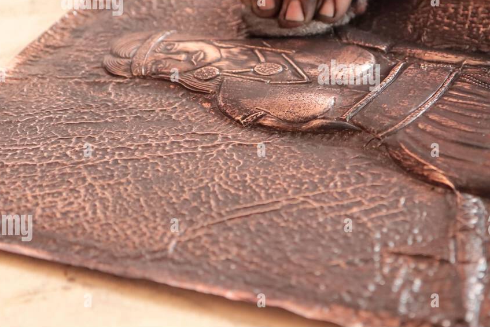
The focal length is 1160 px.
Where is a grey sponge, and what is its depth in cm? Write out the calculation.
Pixel: (304, 29)
Edges: (248, 32), (365, 5)
Apparent size = √((365 - 248)² + (32 - 5)²) = 120 px
True size ≈ 7.5 cm
Distance = focal length × true size / apparent size = 1160 × 7.5 / 120 = 72.5 cm
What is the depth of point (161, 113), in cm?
68.0
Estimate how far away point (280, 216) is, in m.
0.611
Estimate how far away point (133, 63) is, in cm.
71.0
